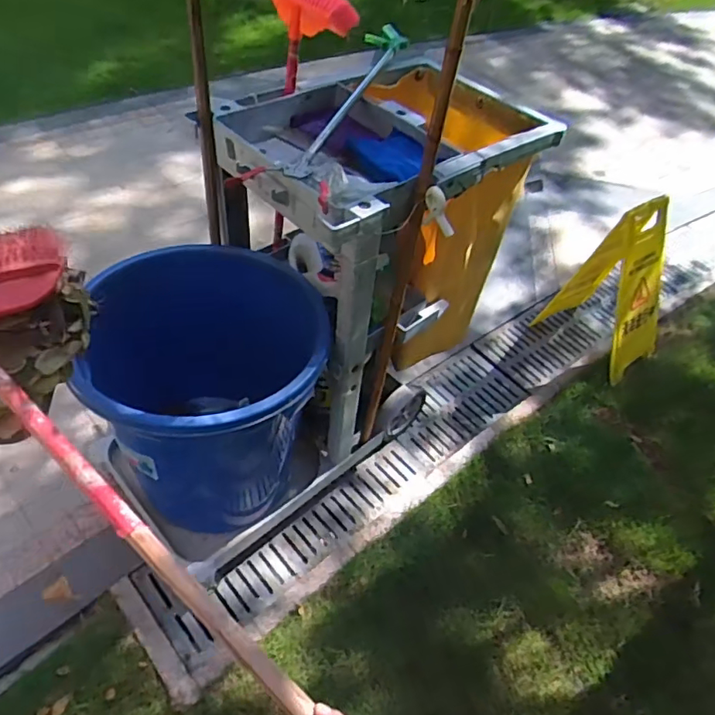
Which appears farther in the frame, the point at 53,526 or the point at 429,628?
the point at 53,526

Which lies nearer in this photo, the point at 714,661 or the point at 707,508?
the point at 714,661

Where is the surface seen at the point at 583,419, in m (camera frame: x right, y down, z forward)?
(0.729, 0.201, 1.740)

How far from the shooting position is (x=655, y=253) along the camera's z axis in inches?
63.00

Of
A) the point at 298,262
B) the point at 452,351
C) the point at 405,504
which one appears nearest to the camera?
the point at 298,262

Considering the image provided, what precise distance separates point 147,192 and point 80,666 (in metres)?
1.947

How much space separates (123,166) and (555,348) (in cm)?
213.7

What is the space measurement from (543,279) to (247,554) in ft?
5.195

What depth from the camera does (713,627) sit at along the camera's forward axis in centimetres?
127.3

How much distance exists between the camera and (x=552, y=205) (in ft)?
7.766

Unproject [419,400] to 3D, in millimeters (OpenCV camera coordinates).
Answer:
(189, 132, 1652)

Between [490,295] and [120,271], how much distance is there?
1.411 metres

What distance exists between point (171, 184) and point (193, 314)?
1.581 metres

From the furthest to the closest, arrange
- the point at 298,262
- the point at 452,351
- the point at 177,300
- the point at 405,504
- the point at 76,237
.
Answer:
the point at 76,237 → the point at 452,351 → the point at 405,504 → the point at 298,262 → the point at 177,300

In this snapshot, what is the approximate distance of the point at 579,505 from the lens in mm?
1502

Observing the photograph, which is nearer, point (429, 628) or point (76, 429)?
point (429, 628)

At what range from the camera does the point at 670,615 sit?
1.292 meters

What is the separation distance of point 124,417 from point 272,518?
61.7 centimetres

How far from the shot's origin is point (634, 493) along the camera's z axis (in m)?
1.652

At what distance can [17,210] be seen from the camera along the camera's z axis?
2.262 m

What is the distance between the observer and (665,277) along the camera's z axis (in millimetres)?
2106

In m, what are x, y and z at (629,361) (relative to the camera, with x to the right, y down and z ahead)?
(0.913, 0.014, 1.808)

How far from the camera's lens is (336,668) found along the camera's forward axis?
1.237 metres
